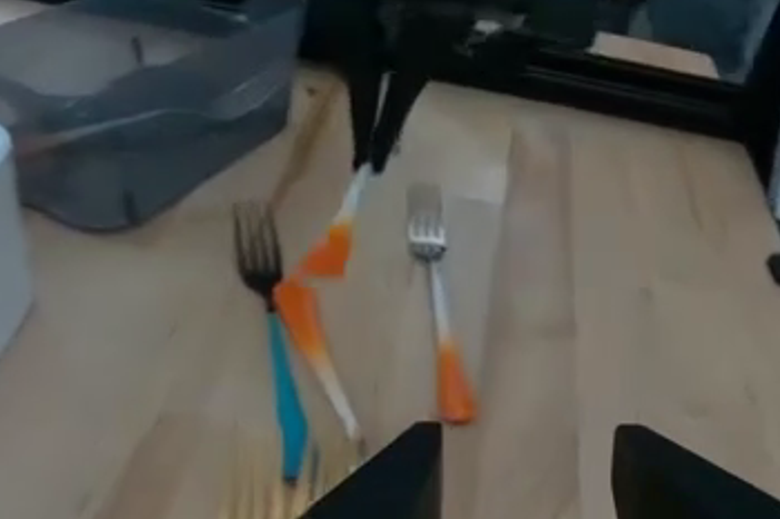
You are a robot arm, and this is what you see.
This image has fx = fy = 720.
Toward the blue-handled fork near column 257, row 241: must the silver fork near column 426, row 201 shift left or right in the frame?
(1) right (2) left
(2) left
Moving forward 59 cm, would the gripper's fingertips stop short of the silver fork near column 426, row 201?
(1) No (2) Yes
(1) No
